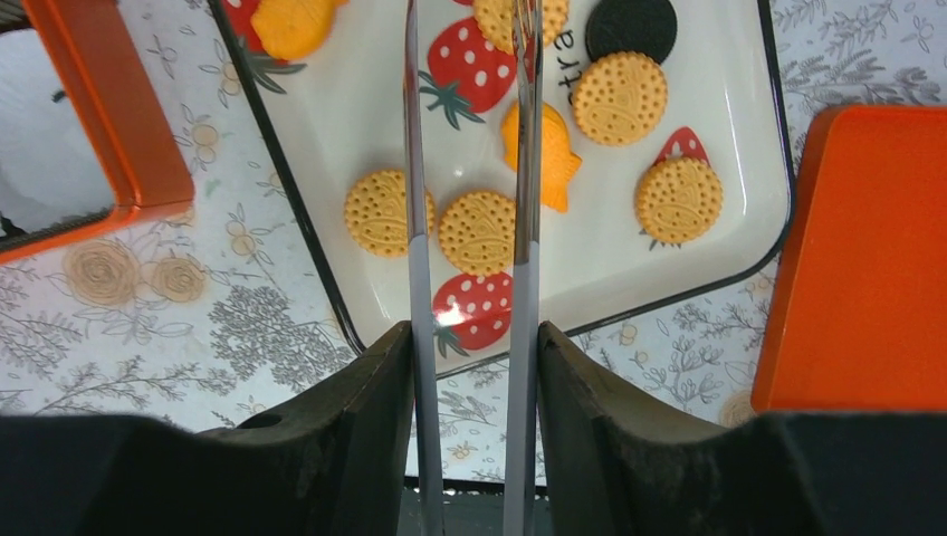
Prompt: If someone slid the orange box seen at (x=853, y=351) over to the white strawberry tray seen at (x=326, y=97), would it travel up or down in the frame?
Response: up

Prompt: gripper moves left: farther from the round golden cookie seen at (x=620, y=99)? Return a boolean.
Response: true

Prompt: Keeping the gripper fixed, which way in the image must the orange box seen at (x=853, y=351) be moved to line up with it: left or right?
Response: left

Prompt: Looking at this image, is the white strawberry tray seen at (x=326, y=97) to the left of the gripper? Return a boolean.
Response: true

